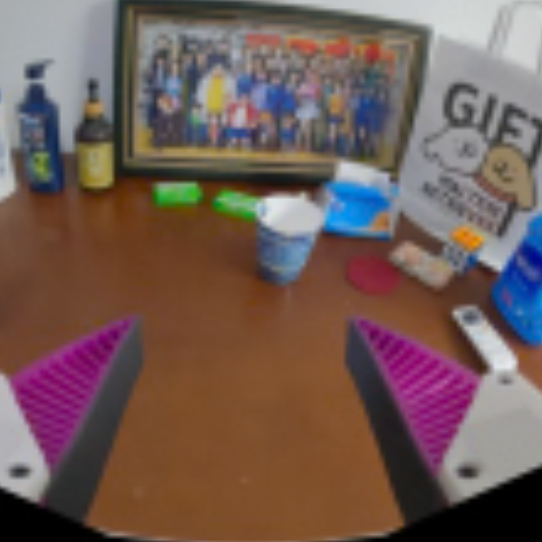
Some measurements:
Q1. What depth does the camera see the point at (86,76) at?
A1. 72.3 cm

Q2. Tell me whether the point at (426,263) is closer to the camera than the point at (219,480).
A2. No

Q3. Can you tell if the point at (150,283) is more than 100 cm away from the camera?
A3. No

Q4. the depth at the point at (165,450)?
A4. 41.7 cm

Q5. Please tell me the depth of the point at (505,155) as seen from the camera.
A5. 60.8 cm

Q6. Work out how far the point at (357,465) is from the camera's viewpoint.
A6. 43.1 cm

